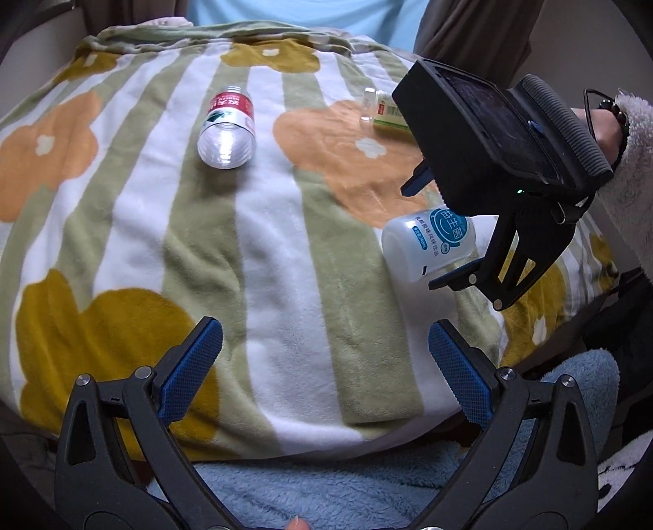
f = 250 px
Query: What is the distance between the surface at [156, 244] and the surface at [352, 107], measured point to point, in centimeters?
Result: 39 cm
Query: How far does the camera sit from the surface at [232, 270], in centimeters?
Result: 20 cm
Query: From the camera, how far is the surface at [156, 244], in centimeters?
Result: 19 cm
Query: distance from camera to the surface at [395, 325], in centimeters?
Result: 21 cm
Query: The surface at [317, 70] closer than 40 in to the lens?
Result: yes
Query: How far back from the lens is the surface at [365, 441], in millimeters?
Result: 173 mm
